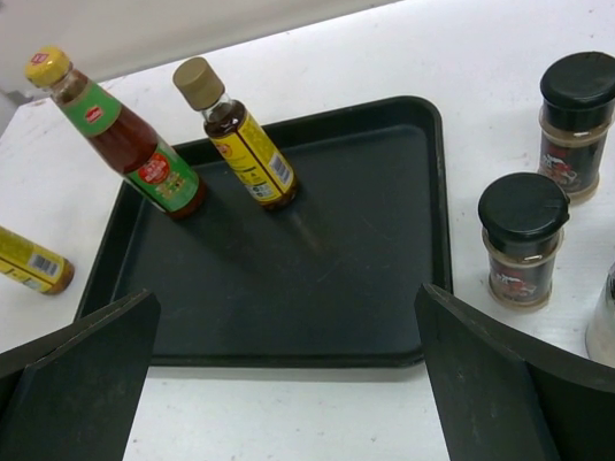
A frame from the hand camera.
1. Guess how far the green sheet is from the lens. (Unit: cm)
not visible
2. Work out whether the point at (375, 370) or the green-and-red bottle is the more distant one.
the green-and-red bottle
